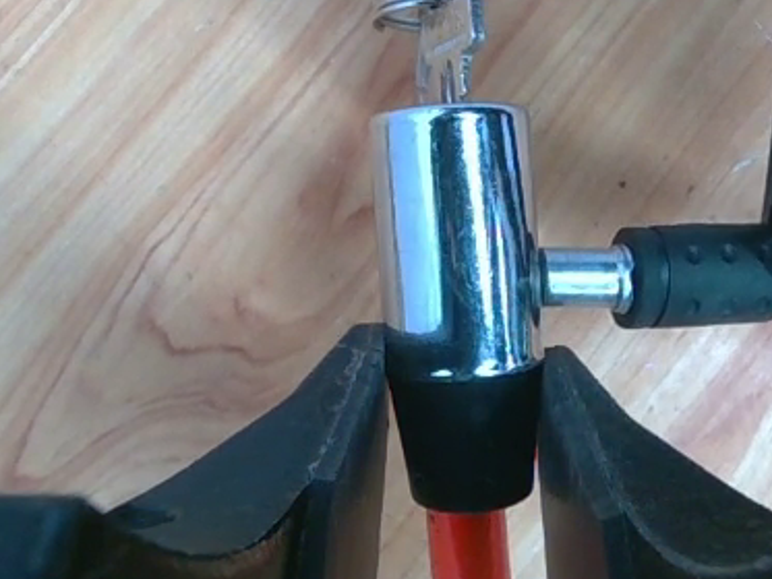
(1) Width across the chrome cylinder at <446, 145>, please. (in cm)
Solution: about 2.2cm
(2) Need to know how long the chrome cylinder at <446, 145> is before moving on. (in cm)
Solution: about 3.9cm
